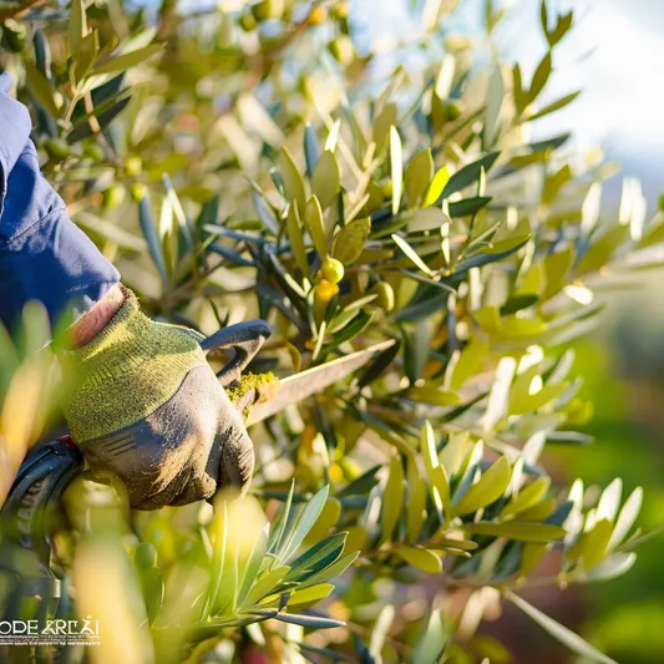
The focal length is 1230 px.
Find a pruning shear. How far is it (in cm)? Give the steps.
Location: (67, 457)
Endpoints: (4, 525), (393, 341)
Apparent size = √((393 − 4)² + (525 − 341)²) = 430 px
Real size ≈ 29.3 cm
Depth = focal length × real size / apparent size = 1230 × 29.3 / 430 = 83.8 cm
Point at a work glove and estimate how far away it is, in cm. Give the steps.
Location: (155, 411)
Endpoints: (95, 336), (214, 491)
Apparent size = √((214 − 95)² + (491 − 336)²) = 195 px
Real size ≈ 13.7 cm
Depth = focal length × real size / apparent size = 1230 × 13.7 / 195 = 86.4 cm
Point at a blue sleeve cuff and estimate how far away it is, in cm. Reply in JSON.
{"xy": [37, 273], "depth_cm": 86.4}
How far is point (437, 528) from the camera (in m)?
0.942
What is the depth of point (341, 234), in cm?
89.8
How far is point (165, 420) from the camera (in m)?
0.855
